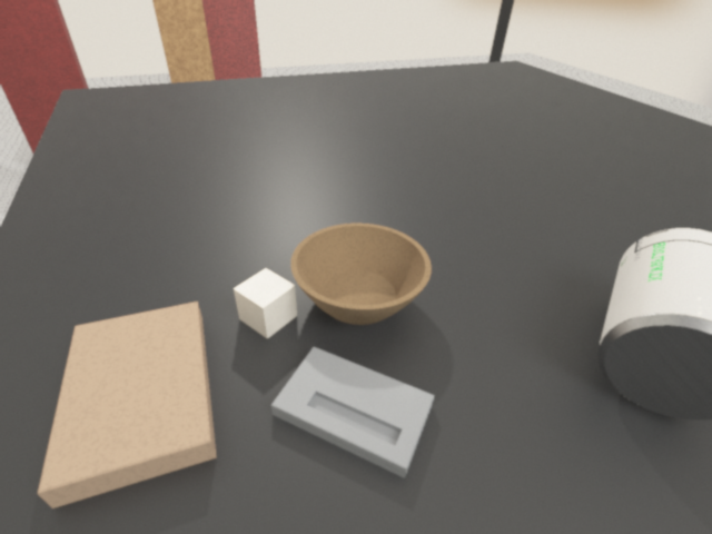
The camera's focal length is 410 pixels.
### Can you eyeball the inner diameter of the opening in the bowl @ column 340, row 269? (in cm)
about 9.3 centimeters

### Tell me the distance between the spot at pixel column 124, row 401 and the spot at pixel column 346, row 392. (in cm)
about 12.1 centimeters

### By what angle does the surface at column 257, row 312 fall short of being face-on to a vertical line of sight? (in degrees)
about 89°

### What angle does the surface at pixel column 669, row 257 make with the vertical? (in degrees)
about 59°

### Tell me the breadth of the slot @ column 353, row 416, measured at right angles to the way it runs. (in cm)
about 1.0 centimeters

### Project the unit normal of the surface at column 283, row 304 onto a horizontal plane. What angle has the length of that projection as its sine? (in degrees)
about 90°

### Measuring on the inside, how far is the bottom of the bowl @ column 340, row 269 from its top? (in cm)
about 3.2 centimeters

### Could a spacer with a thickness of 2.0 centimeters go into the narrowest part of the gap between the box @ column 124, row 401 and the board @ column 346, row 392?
yes

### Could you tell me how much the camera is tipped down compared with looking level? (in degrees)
about 38°

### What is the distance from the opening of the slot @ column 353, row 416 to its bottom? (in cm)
about 0.4 centimeters

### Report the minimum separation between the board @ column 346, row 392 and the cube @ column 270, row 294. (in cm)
about 3.5 centimeters

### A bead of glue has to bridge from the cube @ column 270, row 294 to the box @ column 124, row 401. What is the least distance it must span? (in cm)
about 2.5 centimeters

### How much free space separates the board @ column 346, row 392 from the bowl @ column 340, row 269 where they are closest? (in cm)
about 2.5 centimeters

